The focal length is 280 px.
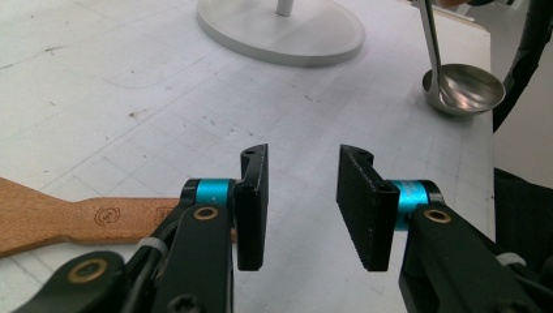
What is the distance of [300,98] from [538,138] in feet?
4.65

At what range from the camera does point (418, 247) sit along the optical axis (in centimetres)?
6.6

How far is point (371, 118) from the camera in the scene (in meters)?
0.25

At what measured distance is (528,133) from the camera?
119.9cm

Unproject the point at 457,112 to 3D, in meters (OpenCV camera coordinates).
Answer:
(0.172, -0.042, 0.269)

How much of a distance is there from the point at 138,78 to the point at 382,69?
25.1 cm

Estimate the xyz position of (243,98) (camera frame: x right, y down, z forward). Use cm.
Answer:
(-2.9, -5.0, 24.4)

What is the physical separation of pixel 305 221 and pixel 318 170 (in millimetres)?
44

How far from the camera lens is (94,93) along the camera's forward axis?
0.22 meters

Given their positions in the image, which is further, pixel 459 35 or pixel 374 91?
pixel 459 35

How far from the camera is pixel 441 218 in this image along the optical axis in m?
0.07

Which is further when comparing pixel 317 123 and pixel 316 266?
pixel 317 123

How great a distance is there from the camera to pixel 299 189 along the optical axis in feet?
0.62

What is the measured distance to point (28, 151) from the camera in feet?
0.57

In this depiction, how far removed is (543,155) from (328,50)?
1289 millimetres

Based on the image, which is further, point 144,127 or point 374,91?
point 374,91

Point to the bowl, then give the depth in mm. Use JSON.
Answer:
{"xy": [464, 88], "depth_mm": 291}

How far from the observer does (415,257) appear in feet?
0.23
